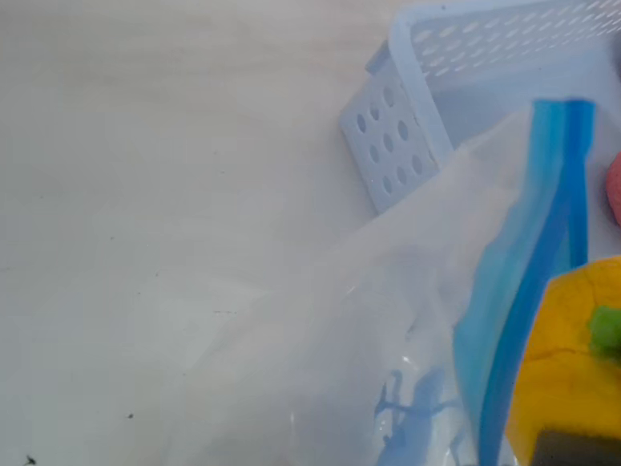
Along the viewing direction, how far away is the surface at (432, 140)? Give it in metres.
~0.190 metres.

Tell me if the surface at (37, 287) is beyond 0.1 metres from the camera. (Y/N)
Y.

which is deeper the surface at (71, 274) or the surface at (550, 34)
The surface at (550, 34).

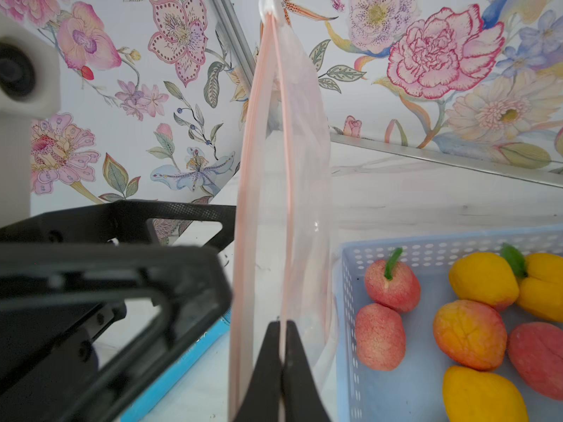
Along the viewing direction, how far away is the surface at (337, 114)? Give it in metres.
~0.561 metres.

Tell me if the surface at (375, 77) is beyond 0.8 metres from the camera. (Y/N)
N.

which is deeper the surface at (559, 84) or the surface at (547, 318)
The surface at (559, 84).

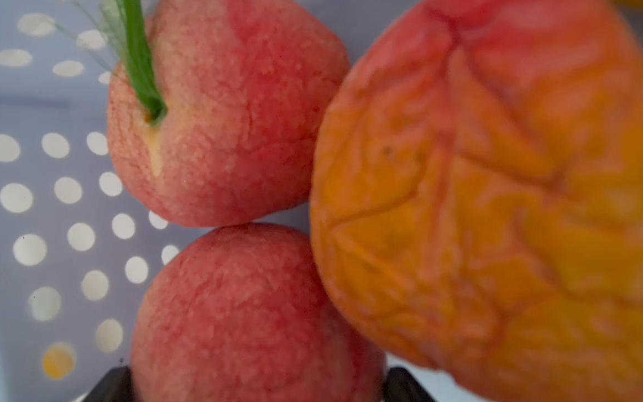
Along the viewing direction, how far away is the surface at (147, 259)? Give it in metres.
~0.124 metres.

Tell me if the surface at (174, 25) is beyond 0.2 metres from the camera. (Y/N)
N.

